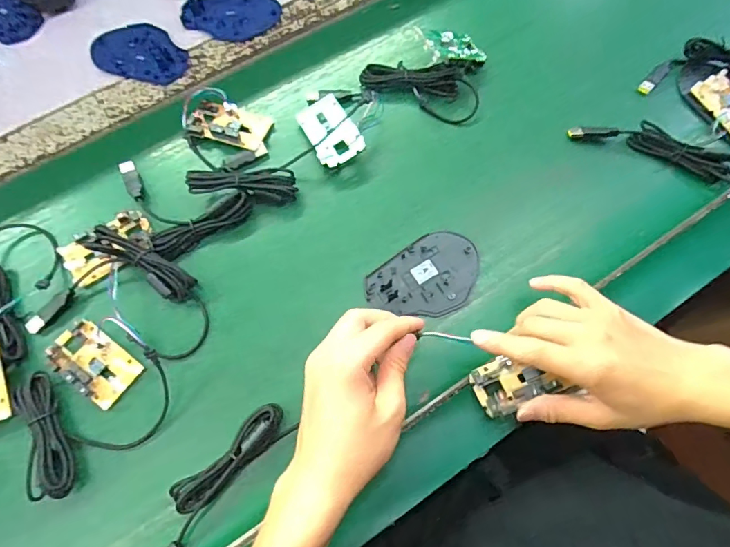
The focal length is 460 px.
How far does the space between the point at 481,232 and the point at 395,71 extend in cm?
20.0

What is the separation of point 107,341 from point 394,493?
0.920ft

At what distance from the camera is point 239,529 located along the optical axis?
382mm

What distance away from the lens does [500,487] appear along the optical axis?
1.381 ft

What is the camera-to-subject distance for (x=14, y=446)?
0.39 m

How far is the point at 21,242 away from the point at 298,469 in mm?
358

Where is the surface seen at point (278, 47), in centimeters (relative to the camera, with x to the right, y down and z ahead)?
(-9.7, -25.8, 52.9)

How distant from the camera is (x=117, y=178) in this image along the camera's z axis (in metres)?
0.47

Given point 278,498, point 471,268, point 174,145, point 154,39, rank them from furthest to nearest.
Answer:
point 154,39 → point 174,145 → point 471,268 → point 278,498

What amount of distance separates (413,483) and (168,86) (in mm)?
473

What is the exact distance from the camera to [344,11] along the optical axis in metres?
0.54

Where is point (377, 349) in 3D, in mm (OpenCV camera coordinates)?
(10, 52, 318)

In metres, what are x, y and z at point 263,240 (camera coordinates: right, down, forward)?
(-0.097, -0.032, 0.449)

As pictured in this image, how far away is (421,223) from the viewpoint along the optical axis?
1.467 feet

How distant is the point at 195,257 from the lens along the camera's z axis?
1.443 feet

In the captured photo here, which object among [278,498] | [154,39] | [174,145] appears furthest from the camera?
[154,39]

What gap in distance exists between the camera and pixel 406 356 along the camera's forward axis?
0.34m

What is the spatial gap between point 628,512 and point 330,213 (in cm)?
34.7

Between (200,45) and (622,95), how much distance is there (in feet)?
1.57

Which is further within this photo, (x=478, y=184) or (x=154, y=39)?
(x=154, y=39)

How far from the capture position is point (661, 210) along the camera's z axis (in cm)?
44.3

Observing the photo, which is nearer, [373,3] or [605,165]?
[605,165]
